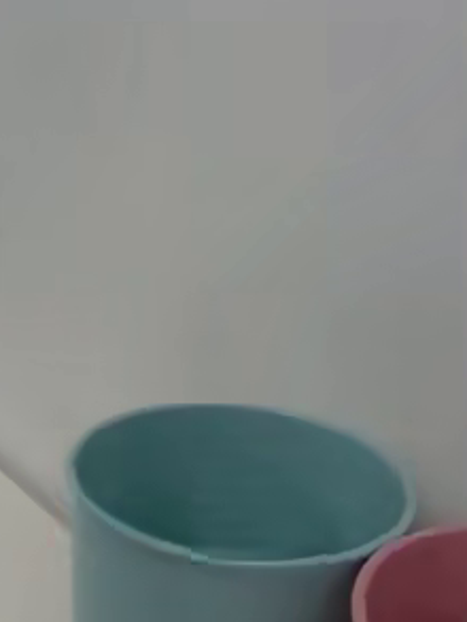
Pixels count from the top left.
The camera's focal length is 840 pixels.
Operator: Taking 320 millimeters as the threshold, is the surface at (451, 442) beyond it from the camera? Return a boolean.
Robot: true
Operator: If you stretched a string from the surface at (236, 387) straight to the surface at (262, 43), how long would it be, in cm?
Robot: 20.6 centimeters
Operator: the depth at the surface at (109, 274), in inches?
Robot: 25.4 inches
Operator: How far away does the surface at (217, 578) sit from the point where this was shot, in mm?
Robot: 319 millimeters
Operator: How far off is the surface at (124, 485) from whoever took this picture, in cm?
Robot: 44.3 centimeters
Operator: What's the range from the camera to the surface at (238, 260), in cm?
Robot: 53.4 centimeters
